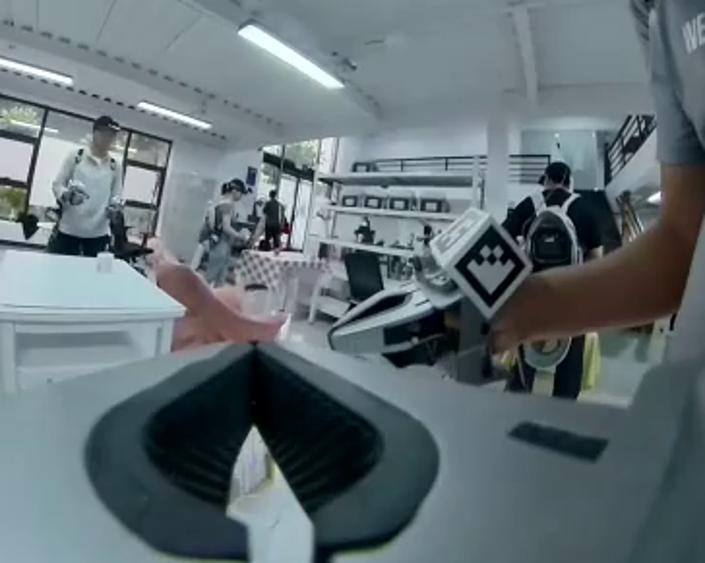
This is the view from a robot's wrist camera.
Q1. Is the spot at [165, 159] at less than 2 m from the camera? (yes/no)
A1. No.

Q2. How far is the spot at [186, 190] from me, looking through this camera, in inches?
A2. 175.8 in.

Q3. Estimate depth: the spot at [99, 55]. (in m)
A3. 1.751 m.

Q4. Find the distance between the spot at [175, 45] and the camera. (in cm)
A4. 188.5 cm.

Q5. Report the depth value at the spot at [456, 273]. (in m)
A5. 0.249 m.

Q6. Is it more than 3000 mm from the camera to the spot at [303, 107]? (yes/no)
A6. Yes.

